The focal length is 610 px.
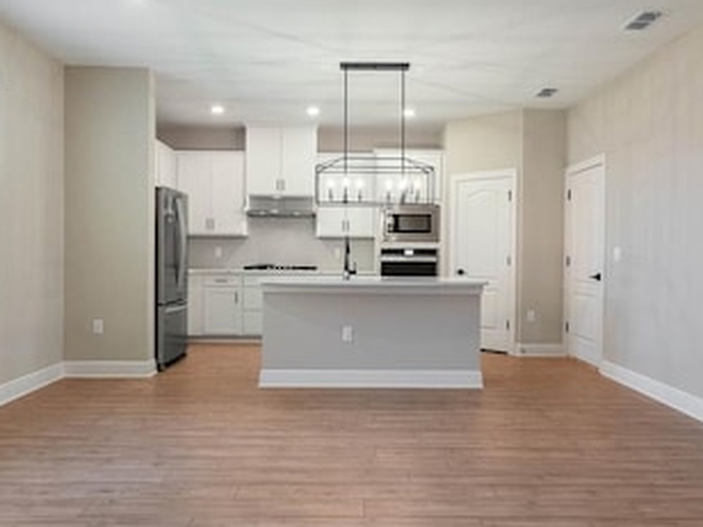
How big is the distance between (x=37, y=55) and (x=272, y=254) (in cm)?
379

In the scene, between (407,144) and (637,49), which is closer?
(637,49)

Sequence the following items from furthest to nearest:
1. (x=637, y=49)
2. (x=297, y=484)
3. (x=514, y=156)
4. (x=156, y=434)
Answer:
(x=514, y=156) > (x=637, y=49) > (x=156, y=434) > (x=297, y=484)

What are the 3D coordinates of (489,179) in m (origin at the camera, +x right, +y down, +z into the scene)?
(1.61, -0.99, 7.09)

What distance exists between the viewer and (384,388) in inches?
202

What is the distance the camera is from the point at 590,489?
2.94 m

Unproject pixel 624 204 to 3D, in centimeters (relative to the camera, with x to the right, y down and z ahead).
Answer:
(243, -53, 541)

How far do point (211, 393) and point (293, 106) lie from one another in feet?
11.0

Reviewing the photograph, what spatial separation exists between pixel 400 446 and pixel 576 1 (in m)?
3.01

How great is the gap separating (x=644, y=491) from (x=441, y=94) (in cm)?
439

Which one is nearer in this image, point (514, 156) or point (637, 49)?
point (637, 49)

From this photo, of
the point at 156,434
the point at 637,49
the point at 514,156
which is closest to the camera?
the point at 156,434

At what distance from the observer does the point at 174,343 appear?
246 inches

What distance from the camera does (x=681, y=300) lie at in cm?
445

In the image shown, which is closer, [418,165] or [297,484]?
[297,484]

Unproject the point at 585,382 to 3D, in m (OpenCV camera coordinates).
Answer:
(2.08, 1.05, 5.42)

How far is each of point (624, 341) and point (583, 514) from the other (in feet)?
10.1

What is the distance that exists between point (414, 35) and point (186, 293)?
145 inches

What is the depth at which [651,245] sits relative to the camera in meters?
4.89

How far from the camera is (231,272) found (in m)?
7.59

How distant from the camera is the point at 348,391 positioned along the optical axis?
5035 mm

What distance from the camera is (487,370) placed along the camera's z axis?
6.01 metres

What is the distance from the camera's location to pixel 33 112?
195 inches
